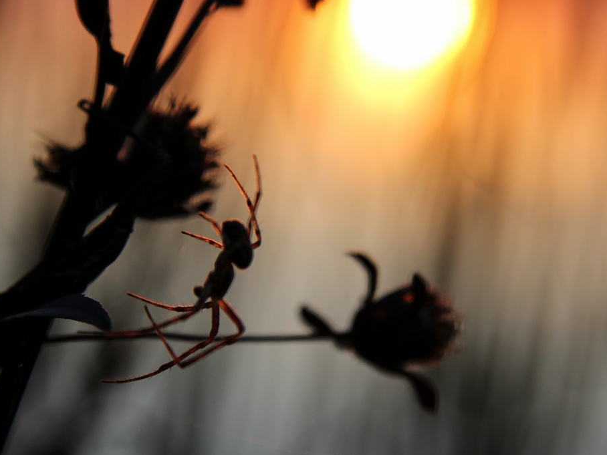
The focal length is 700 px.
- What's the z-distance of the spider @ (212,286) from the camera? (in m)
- It's roughly 0.069 m from the lens.
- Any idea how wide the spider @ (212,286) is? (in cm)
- Around 1.2 cm, I'd say.
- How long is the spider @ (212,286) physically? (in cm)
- 2.5 cm.
